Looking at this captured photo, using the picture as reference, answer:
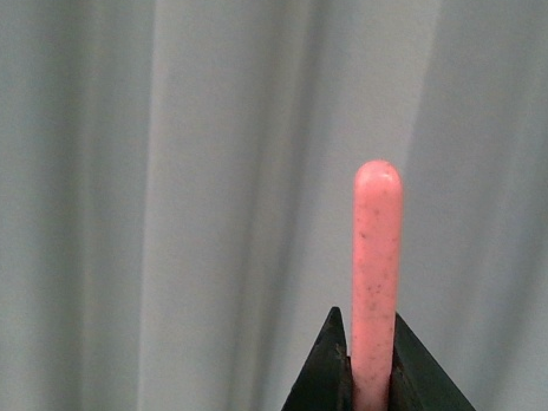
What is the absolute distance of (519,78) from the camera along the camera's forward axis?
1.007 ft

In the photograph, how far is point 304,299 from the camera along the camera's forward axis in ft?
1.242

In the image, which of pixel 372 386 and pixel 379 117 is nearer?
pixel 372 386

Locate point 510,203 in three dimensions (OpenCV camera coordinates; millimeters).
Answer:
(183, -1, 349)

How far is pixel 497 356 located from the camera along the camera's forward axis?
38.1cm

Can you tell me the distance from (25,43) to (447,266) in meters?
0.351

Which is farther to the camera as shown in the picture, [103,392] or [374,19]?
[103,392]

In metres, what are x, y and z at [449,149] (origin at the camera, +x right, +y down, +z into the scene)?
(0.122, -0.039, 0.320)

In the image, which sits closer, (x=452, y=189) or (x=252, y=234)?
(x=452, y=189)

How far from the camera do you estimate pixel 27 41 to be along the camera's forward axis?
35.2 cm

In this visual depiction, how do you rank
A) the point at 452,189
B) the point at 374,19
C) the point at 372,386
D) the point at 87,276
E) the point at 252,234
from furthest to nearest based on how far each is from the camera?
the point at 87,276, the point at 252,234, the point at 452,189, the point at 374,19, the point at 372,386

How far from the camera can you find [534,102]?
0.311m

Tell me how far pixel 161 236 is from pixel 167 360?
0.375 feet

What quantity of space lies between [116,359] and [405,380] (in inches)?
18.31

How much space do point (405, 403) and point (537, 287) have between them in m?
0.334

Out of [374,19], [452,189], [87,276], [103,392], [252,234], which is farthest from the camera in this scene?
[103,392]

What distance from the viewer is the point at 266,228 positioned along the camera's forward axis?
0.398 metres

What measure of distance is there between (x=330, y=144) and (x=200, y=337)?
7.59 inches

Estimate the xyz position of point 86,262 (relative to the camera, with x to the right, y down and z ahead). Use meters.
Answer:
(-0.177, 0.055, 0.459)

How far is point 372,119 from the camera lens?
32.2cm

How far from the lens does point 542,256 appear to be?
342mm

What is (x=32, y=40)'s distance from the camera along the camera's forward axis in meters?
0.353

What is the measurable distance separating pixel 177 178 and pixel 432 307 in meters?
0.220
